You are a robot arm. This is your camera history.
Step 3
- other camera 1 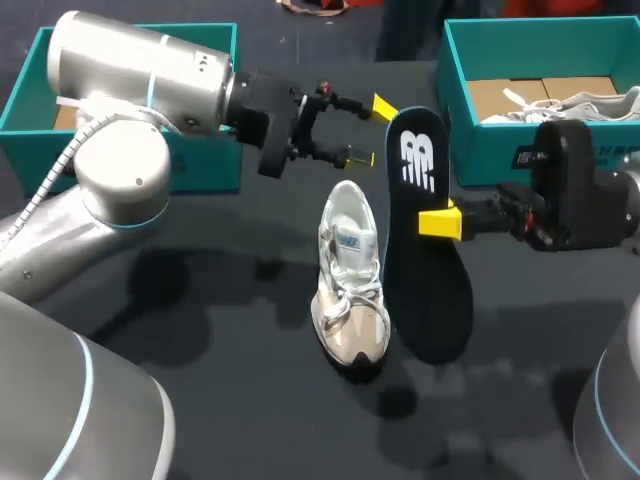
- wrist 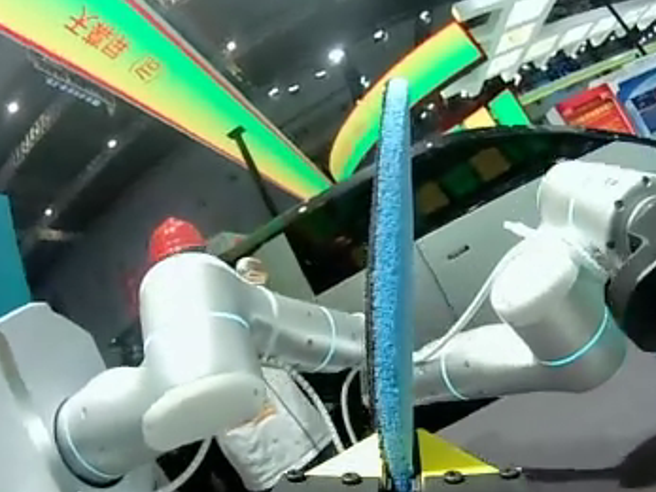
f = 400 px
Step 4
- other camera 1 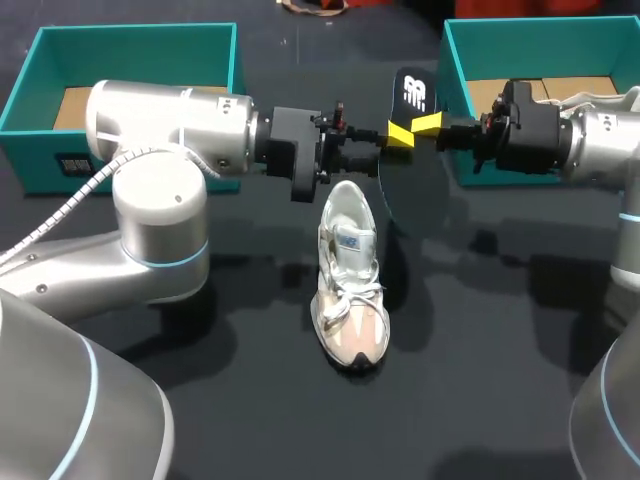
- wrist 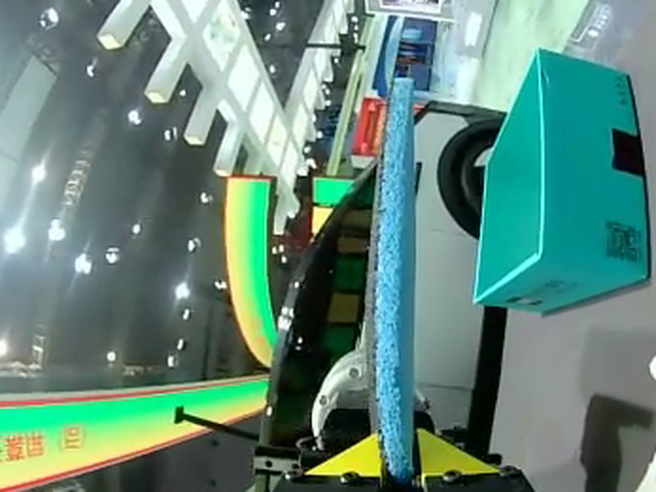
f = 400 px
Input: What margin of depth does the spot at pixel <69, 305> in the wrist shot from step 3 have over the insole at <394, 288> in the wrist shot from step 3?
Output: 6.24 m
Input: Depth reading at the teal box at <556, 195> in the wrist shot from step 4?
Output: 0.37 m
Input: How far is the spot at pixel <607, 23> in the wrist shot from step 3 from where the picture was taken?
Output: 5.56 m
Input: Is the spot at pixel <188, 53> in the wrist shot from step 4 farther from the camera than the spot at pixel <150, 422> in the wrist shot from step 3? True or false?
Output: true
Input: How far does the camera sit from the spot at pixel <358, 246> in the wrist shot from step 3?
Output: 2.73 m
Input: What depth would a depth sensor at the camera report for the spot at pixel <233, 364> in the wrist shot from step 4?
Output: 7.02 m
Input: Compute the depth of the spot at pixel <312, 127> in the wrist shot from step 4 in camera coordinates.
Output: 7.71 m
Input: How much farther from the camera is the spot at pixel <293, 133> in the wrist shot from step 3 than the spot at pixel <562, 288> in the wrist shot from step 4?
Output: 6.49 m
